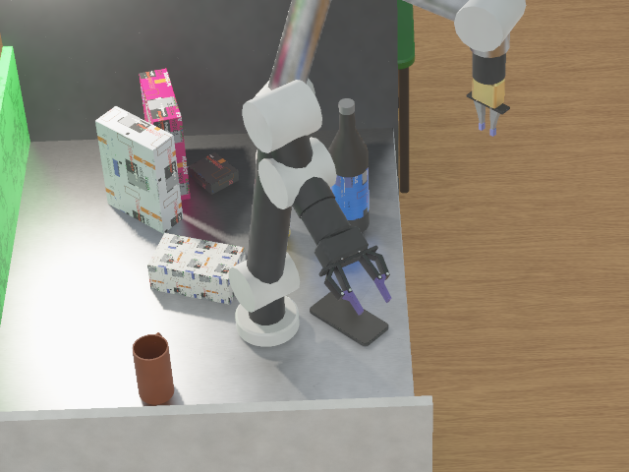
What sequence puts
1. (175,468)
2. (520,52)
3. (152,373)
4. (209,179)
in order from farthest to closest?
1. (520,52)
2. (209,179)
3. (152,373)
4. (175,468)

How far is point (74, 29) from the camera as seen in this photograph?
363.9cm

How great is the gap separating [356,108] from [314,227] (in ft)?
2.812

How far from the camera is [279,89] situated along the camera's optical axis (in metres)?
2.938

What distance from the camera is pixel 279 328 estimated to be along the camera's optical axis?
10.947ft

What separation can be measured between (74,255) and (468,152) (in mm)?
1861

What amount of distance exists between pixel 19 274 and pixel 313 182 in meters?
0.805

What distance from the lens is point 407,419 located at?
2.791 meters

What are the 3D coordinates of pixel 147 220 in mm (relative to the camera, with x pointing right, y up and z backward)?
(-333, 30, -3608)

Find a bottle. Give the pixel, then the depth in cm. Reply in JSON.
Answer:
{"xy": [351, 168], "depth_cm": 345.9}

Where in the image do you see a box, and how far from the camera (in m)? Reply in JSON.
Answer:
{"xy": [140, 169], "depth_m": 3.521}

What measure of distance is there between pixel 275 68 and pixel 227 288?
17.90 inches

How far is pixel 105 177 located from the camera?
362.1cm

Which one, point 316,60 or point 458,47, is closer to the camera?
point 316,60

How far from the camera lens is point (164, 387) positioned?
3.235 m

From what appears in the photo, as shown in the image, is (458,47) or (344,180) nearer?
(344,180)

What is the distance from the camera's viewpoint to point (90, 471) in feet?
9.388

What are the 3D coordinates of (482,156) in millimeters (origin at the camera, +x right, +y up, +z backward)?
(478, 226, -5143)

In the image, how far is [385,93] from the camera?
3.761 metres
